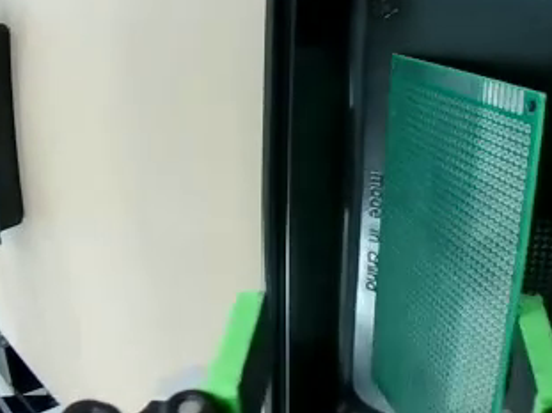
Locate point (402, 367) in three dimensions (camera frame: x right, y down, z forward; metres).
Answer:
(0.040, 0.053, 0.200)

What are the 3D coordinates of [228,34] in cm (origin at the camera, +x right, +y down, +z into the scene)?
(-2.1, -7.1, 25.8)

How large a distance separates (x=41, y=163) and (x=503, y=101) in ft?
1.303

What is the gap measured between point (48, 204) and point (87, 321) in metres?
0.092

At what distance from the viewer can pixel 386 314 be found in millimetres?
209

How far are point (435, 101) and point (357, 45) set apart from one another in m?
0.044

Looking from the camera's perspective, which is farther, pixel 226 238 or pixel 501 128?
pixel 226 238

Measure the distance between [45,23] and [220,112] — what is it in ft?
0.712

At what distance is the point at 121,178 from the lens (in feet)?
1.176

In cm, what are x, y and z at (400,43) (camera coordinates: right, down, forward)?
(3.8, -5.1, 19.1)

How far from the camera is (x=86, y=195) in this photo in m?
0.404

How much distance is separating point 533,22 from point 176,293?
0.784ft

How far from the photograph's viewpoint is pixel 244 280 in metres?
0.286

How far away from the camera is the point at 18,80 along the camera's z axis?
1.559 ft

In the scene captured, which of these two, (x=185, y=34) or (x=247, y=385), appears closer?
(x=247, y=385)

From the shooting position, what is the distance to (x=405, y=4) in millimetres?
186

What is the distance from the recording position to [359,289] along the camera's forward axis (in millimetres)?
225

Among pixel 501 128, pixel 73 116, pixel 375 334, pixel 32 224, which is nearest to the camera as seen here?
pixel 501 128

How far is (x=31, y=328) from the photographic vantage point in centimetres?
58.7

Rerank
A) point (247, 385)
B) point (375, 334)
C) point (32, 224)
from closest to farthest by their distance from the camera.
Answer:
1. point (247, 385)
2. point (375, 334)
3. point (32, 224)

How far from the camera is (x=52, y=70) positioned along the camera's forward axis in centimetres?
41.4

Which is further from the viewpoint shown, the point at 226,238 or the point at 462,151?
the point at 226,238

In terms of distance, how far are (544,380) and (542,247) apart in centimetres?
6.9
